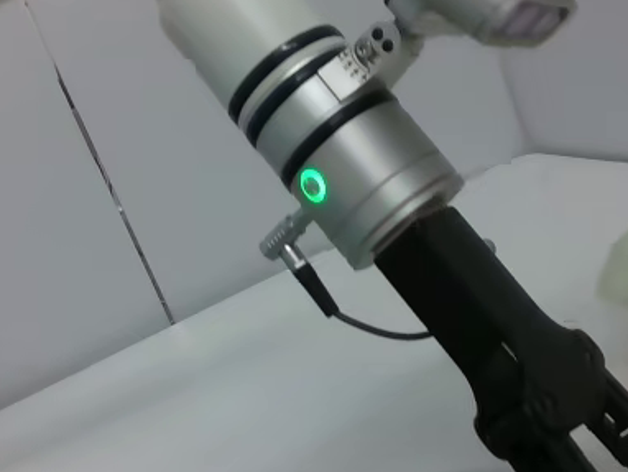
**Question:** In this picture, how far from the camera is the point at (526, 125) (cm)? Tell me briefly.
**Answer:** The point at (526, 125) is at a depth of 100 cm.

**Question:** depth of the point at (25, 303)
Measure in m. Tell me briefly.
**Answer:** The range from the camera to the point at (25, 303) is 0.90 m.

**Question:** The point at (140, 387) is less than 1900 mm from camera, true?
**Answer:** yes

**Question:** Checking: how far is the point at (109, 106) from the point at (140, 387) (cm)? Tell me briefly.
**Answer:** The estimated distance from the point at (140, 387) to the point at (109, 106) is 26 cm.

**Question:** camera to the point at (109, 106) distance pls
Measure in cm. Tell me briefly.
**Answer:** The point at (109, 106) has a depth from the camera of 90 cm.

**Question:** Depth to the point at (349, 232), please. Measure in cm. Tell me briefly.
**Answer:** Measured from the camera, the point at (349, 232) is 40 cm away.

